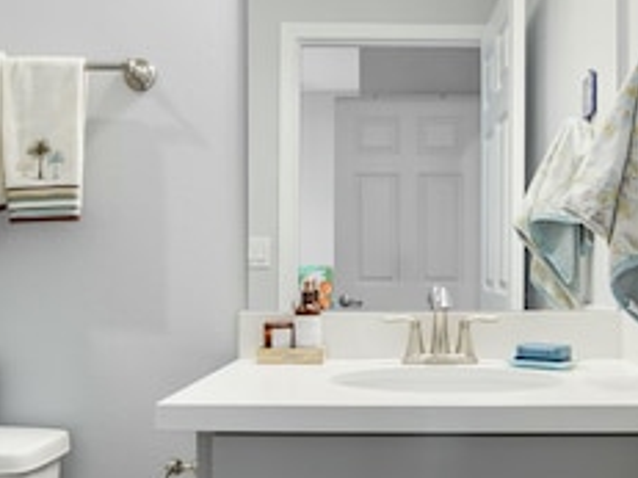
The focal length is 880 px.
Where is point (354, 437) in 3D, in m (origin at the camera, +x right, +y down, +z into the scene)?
(0.05, 0.29, 1.25)

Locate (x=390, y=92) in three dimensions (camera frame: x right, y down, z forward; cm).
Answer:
(16, -31, 192)

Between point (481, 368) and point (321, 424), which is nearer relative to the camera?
point (321, 424)

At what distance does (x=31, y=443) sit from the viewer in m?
1.73

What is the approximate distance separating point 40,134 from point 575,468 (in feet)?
4.05

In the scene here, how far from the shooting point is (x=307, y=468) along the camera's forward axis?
1.25 meters

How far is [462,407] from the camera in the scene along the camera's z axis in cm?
120

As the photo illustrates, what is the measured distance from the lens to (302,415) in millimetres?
1220

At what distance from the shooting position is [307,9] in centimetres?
193

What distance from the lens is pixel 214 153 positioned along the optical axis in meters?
1.93

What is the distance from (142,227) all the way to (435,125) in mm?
663

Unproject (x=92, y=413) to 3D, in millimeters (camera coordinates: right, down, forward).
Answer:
(-476, 372, 1904)

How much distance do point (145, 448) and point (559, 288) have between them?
93 cm

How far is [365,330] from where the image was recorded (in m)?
1.89

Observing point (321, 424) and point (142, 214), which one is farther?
point (142, 214)

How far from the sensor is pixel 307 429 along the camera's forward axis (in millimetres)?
1221

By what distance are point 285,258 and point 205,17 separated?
54 centimetres

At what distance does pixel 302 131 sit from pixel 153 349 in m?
0.57

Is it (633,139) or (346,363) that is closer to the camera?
(633,139)

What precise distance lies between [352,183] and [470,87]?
1.08 ft

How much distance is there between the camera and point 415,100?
1.92m
